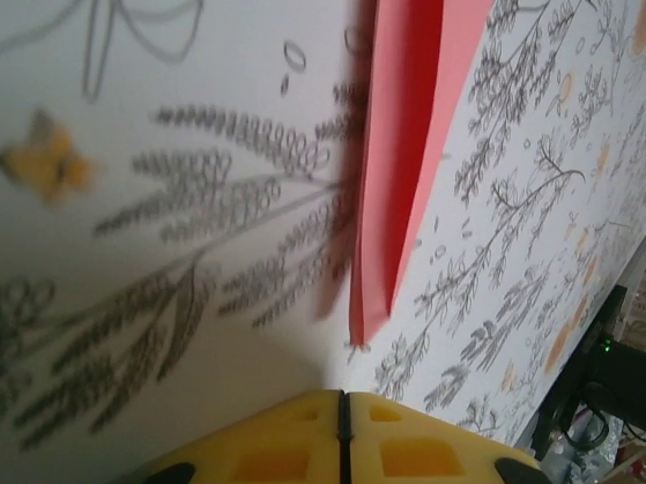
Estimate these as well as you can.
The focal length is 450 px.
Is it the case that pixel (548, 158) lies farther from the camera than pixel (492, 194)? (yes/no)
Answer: Yes
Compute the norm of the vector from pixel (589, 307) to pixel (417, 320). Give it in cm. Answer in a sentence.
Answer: The segment joining pixel (589, 307) and pixel (417, 320) has a length of 31 centimeters.
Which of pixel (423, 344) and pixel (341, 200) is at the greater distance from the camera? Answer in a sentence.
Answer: Of pixel (423, 344) and pixel (341, 200), the more distant from the viewpoint is pixel (423, 344).
